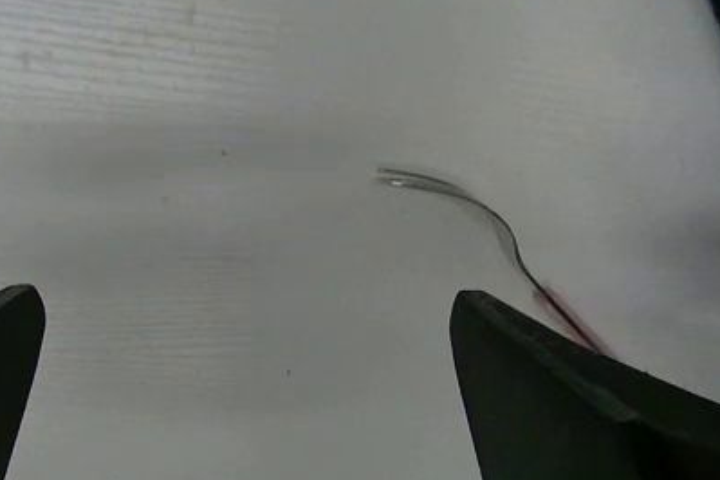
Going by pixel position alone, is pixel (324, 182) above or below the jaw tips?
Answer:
above
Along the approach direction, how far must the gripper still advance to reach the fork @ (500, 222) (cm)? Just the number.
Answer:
12.1
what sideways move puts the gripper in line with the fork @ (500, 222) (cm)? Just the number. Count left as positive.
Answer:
-10.8
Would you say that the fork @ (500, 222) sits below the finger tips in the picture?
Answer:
no
